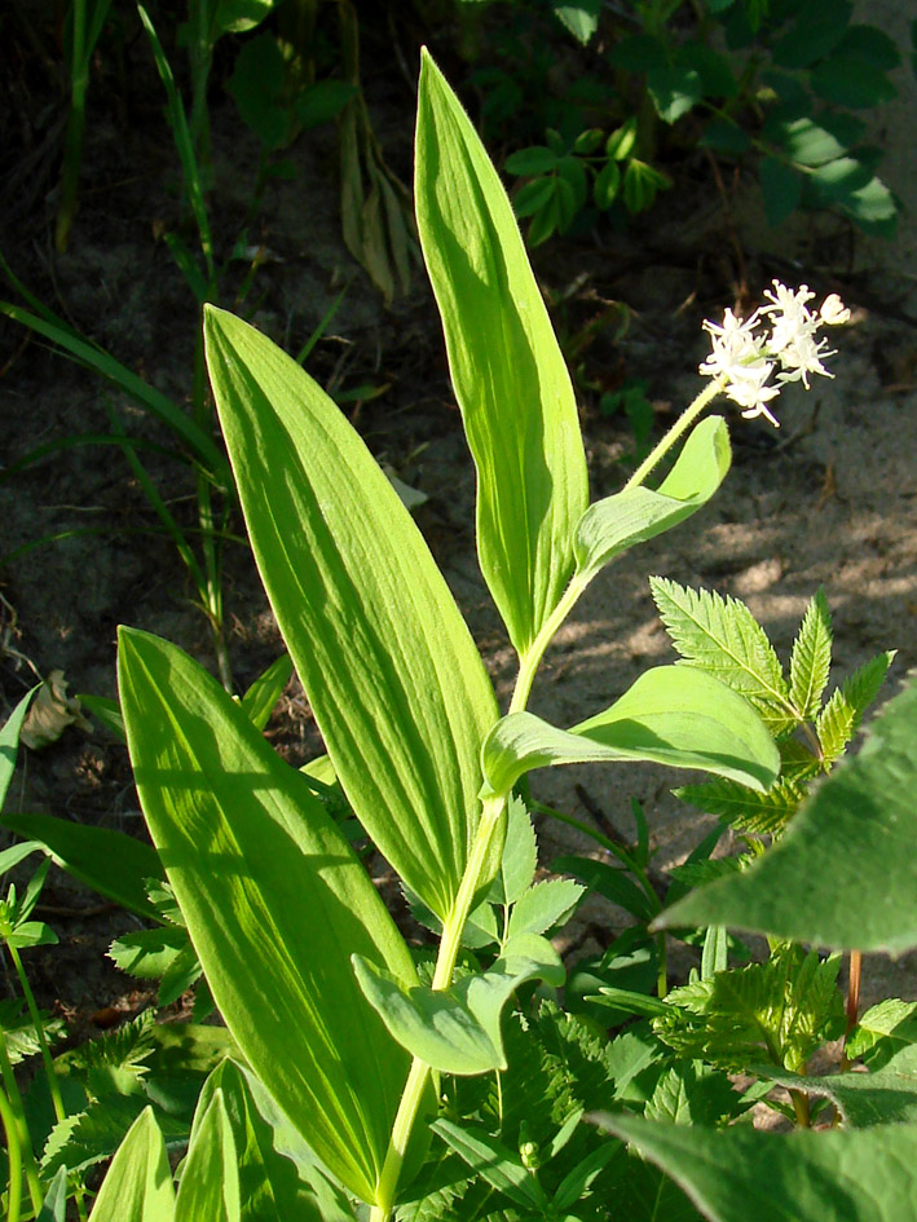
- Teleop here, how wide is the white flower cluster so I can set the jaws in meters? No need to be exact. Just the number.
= 0.02
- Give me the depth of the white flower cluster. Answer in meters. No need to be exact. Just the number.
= 0.29
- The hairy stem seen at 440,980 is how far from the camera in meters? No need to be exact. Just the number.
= 0.30
